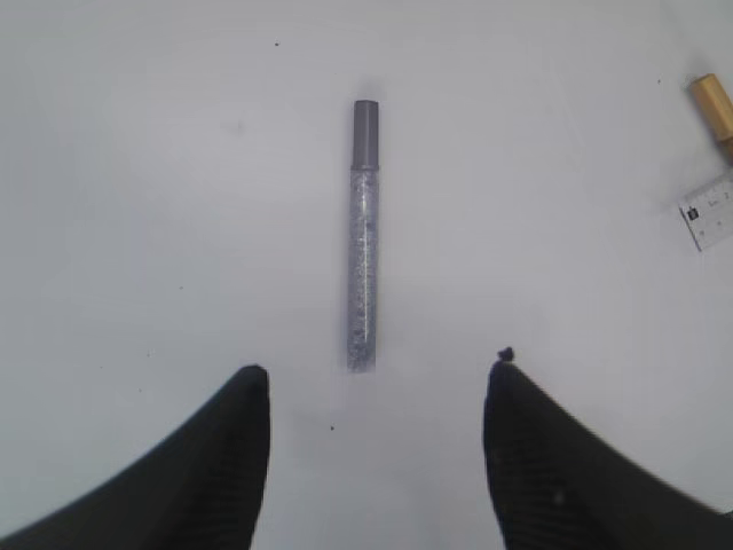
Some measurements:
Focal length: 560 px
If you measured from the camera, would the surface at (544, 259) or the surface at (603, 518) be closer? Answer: the surface at (603, 518)
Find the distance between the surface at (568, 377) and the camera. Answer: 11.4in
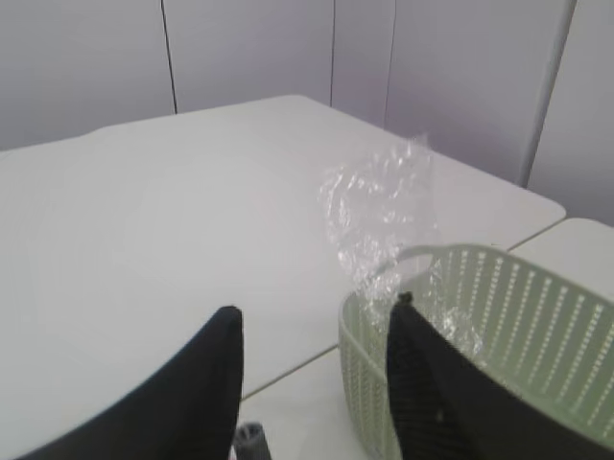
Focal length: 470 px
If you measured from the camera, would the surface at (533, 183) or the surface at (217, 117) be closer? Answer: the surface at (533, 183)
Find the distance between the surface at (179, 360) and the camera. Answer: 3.5in
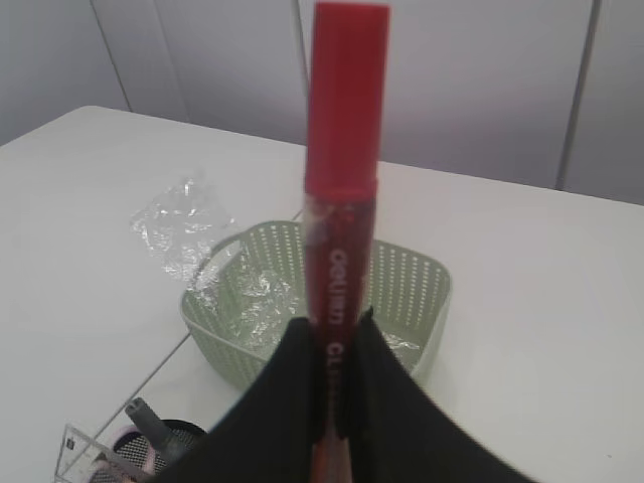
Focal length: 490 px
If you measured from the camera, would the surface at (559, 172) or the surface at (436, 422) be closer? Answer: the surface at (436, 422)
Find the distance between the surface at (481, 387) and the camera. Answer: 16.6in
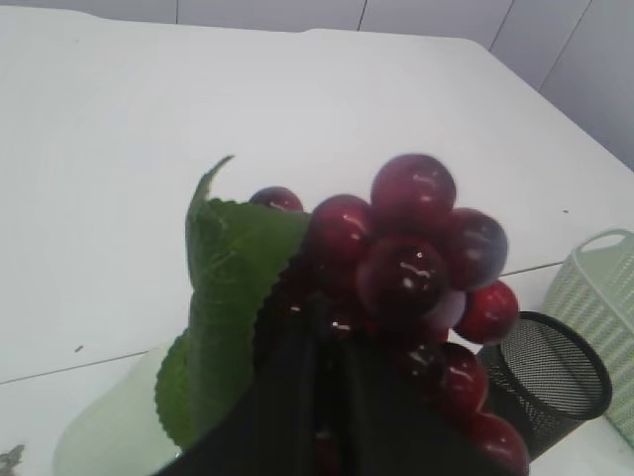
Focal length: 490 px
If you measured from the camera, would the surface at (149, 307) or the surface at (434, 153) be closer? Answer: the surface at (149, 307)
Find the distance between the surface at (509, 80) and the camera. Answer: 36.5in
